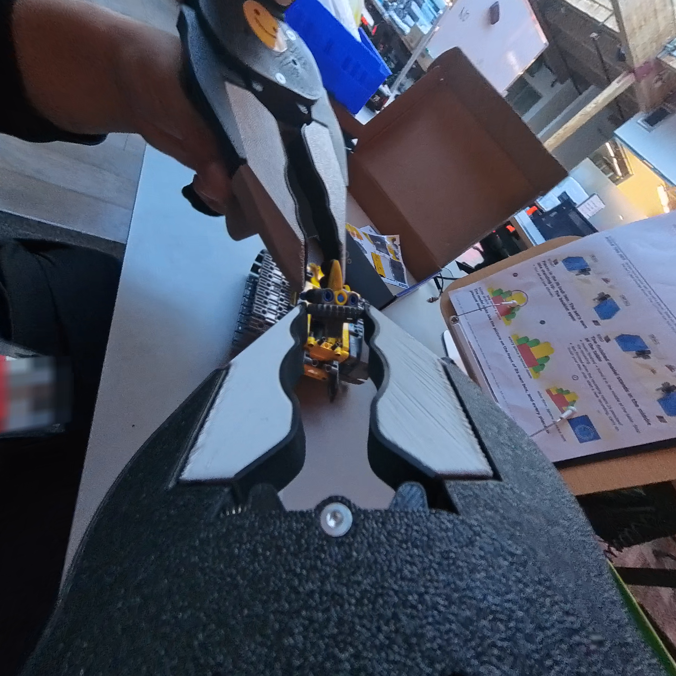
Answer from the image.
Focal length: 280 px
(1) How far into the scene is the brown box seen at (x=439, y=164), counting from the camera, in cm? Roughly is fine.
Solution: Depth: 57 centimeters.
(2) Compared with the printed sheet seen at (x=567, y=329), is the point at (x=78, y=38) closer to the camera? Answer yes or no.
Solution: Yes
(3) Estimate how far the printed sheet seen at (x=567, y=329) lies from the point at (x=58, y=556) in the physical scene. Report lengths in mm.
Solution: 593 millimeters
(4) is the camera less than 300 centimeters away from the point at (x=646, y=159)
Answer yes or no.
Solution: No
